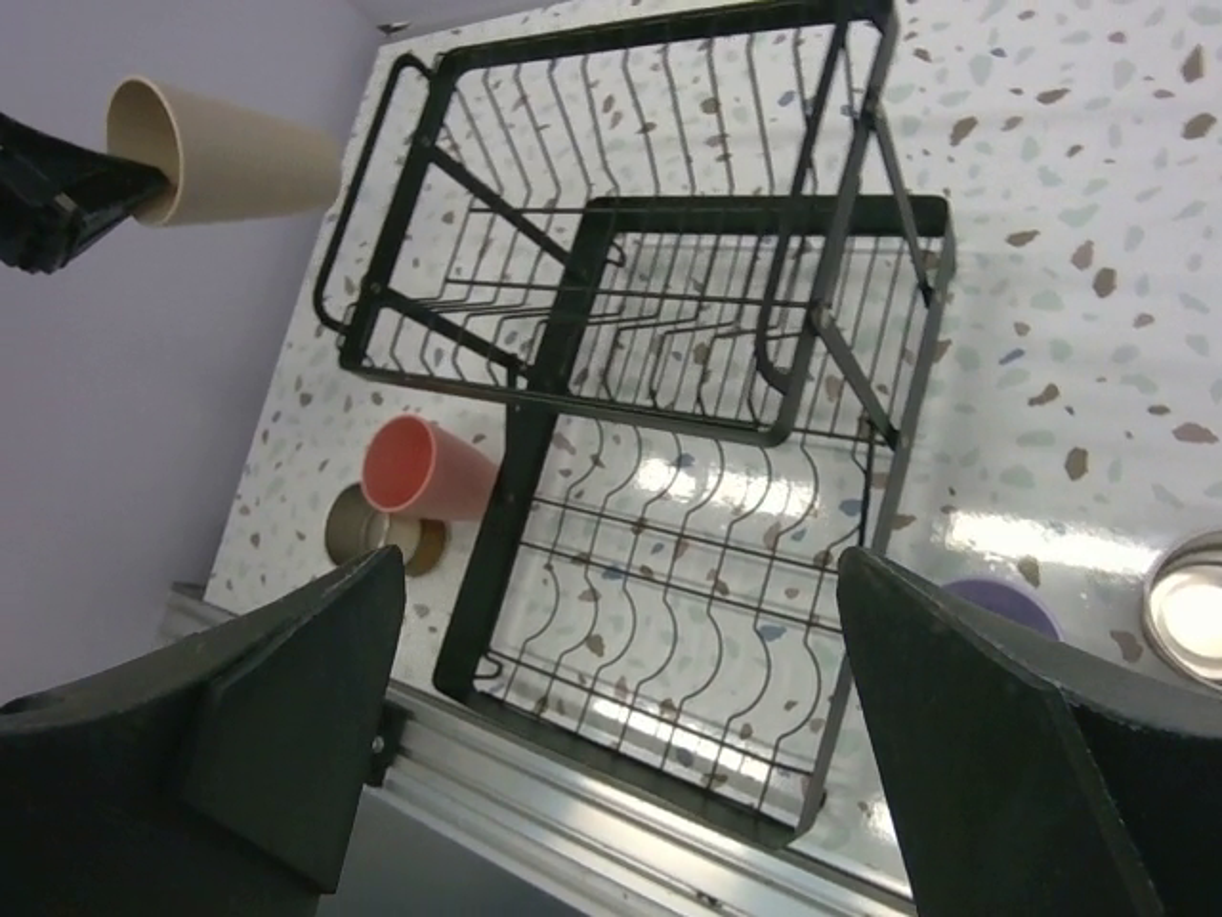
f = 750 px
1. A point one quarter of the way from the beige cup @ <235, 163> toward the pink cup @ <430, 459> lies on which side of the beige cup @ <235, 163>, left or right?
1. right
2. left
1. right
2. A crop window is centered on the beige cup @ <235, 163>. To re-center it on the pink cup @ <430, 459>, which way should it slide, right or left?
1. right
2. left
1. right
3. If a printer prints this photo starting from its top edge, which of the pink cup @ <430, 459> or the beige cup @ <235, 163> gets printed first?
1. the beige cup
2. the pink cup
1. the beige cup
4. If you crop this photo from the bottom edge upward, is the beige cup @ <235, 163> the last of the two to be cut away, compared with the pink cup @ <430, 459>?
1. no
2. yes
2. yes
